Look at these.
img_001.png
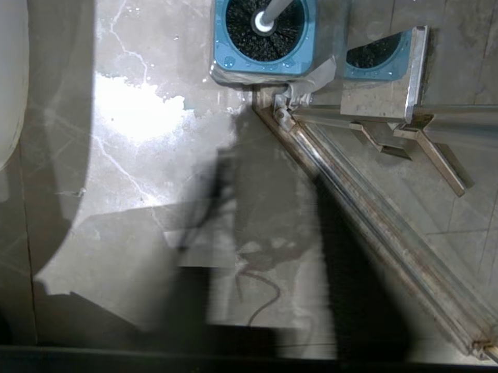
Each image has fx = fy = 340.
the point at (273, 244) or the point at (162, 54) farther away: The point at (273, 244).
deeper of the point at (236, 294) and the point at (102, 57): The point at (236, 294).
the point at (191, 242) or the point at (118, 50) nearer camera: The point at (118, 50).
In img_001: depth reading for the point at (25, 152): 48 cm.
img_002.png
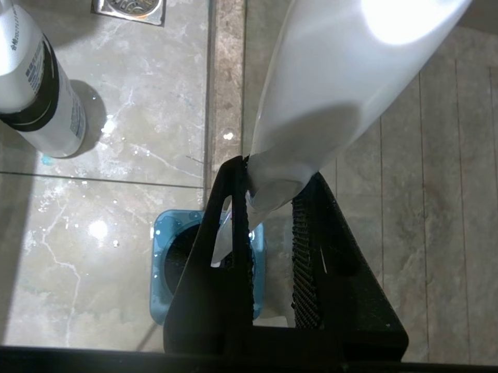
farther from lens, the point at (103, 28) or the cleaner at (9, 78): The point at (103, 28).
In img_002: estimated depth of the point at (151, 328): 44 cm.
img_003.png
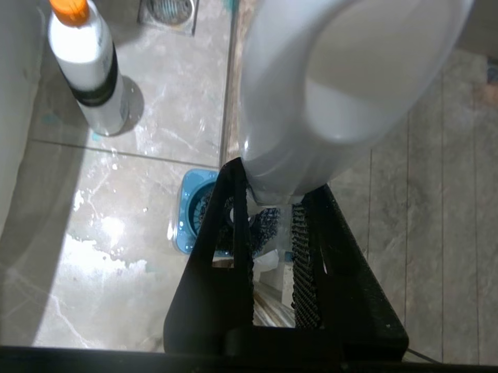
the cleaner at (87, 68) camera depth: 35 cm.
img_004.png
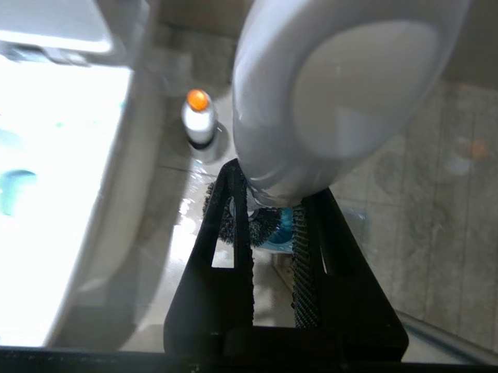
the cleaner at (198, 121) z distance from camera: 58 cm.
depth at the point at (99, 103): 38 cm.
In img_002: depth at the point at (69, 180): 43 cm.
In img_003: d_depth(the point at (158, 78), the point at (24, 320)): 11 cm.
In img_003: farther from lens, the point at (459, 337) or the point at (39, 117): The point at (459, 337).
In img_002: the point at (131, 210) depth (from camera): 45 cm.
